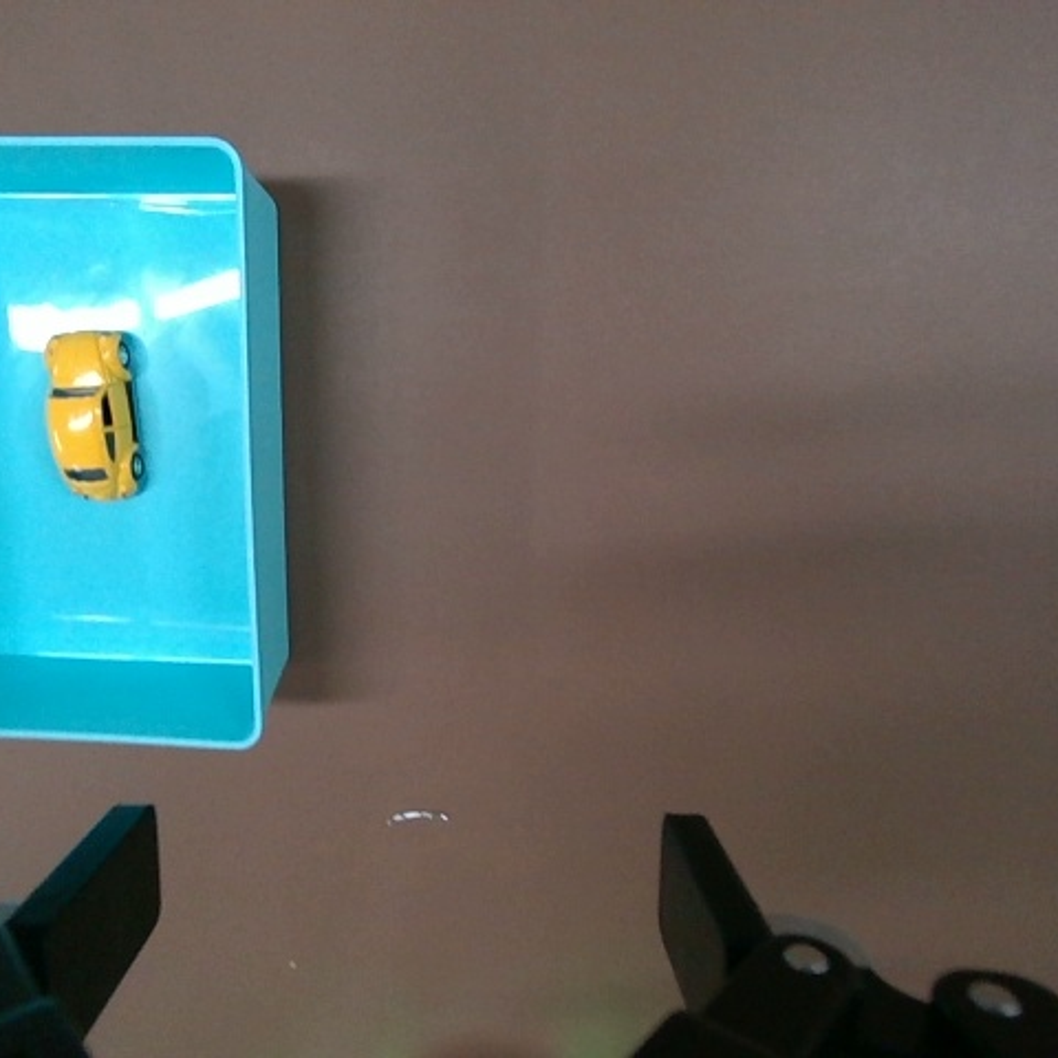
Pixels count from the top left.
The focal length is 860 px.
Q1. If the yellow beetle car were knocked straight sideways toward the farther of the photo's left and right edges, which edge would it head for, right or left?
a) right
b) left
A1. a

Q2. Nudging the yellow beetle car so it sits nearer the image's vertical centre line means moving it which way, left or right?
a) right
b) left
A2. a

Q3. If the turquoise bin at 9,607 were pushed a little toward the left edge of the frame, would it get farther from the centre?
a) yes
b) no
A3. a

